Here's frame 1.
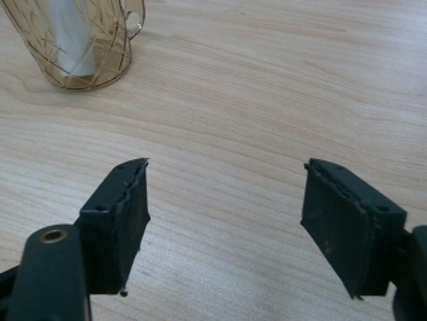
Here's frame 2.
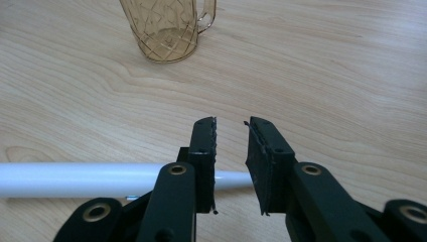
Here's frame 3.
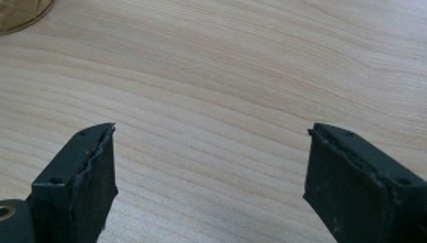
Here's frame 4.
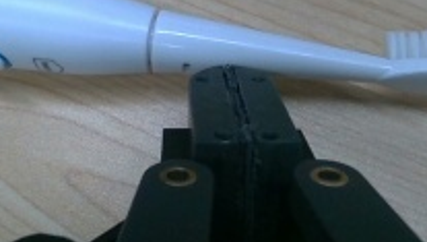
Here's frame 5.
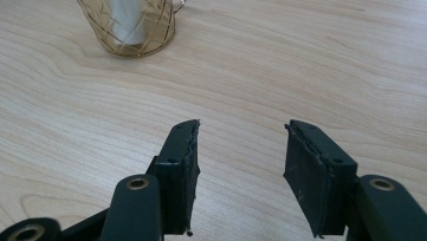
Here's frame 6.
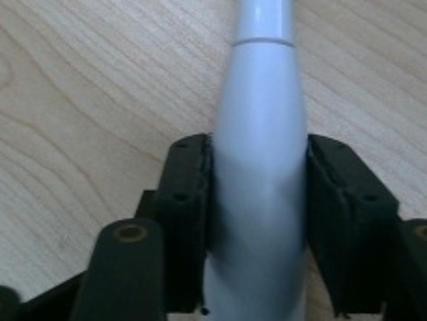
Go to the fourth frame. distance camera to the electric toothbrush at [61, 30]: 0.104 m
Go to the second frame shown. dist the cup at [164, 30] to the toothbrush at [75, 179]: 0.152 m
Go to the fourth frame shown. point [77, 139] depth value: 0.117 m
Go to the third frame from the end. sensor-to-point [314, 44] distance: 0.091 m
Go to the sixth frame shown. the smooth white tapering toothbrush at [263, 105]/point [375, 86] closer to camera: The smooth white tapering toothbrush at [263, 105]
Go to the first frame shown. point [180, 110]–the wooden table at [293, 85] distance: 0.085 m
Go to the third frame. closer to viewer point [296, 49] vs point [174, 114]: Point [174, 114]
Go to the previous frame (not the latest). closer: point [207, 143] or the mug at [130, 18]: Point [207, 143]
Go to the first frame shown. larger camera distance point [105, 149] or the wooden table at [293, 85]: The wooden table at [293, 85]
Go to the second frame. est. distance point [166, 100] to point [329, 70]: 0.169 m
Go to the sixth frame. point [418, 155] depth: 0.110 m
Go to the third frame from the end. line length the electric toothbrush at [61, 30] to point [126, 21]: 0.016 m
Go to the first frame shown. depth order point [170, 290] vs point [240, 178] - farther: Point [240, 178]
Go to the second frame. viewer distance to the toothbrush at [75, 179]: 0.152 m
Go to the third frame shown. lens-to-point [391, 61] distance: 0.198 m
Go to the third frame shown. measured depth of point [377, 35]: 0.212 m
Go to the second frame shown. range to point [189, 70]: 0.238 m
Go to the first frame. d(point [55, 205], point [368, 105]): 0.212 m
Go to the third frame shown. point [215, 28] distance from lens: 0.208 m
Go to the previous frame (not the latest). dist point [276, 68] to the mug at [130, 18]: 0.122 m
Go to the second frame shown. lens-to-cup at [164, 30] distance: 0.215 m
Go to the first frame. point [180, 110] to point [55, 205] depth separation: 0.043 m
